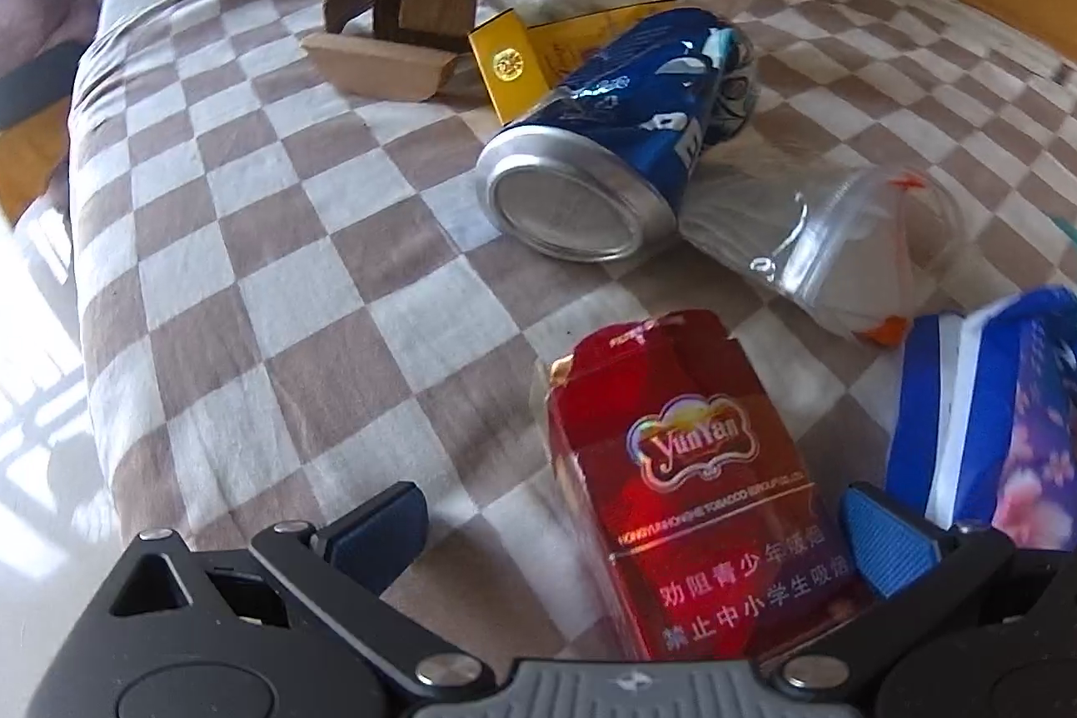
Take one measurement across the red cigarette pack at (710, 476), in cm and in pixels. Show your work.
True size ≈ 5.4 cm
Edges: (579, 536), (792, 440)
Apparent size = √((792 − 579)² + (536 − 440)²) = 234 px
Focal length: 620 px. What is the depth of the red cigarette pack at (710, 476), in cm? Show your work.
Depth = focal length × true size / apparent size = 620 × 5.4 / 234 = 14.3 cm
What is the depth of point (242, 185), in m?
0.217
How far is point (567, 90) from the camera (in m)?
0.191
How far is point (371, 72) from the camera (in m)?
0.257
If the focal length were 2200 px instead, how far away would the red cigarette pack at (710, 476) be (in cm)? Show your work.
Depth = focal length × true size / apparent size = 2200 × 5.4 / 234 = 50.8 cm
